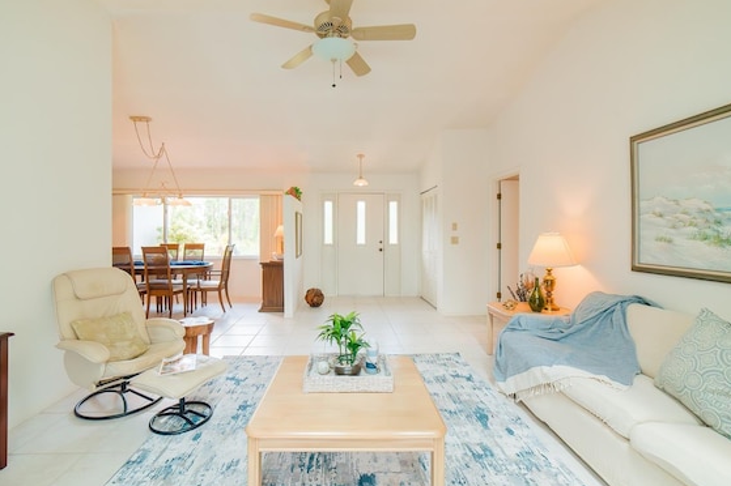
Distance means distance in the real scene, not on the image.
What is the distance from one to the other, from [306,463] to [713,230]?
8.64 feet

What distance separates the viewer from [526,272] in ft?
14.3

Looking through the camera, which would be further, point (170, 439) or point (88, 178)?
point (88, 178)

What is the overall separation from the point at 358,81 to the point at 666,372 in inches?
144

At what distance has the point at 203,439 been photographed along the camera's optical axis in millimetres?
2145

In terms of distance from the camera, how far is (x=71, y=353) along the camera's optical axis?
2.22 metres

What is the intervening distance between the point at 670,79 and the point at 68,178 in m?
4.21

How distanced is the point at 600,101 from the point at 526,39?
0.99m

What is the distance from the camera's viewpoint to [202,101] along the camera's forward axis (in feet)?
14.2

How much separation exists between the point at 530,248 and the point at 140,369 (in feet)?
12.7

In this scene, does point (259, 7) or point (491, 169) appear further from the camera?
point (491, 169)

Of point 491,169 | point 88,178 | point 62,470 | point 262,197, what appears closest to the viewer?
point 62,470

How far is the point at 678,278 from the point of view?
8.02ft

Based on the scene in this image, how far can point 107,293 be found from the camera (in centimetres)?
260

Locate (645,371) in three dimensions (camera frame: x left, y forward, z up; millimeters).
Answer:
(-1629, 2238, -750)

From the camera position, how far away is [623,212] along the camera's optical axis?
2871 mm

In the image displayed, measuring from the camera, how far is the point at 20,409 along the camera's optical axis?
226cm

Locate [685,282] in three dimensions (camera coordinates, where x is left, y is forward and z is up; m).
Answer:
(-2.00, 2.39, -0.25)

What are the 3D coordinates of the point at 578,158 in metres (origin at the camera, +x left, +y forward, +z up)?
(-1.89, 3.34, 0.76)

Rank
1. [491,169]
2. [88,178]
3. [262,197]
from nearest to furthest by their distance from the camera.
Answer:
[88,178]
[491,169]
[262,197]

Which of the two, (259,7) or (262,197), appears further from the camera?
(262,197)

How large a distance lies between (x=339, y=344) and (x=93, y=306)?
71.2 inches

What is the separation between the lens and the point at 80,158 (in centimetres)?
270
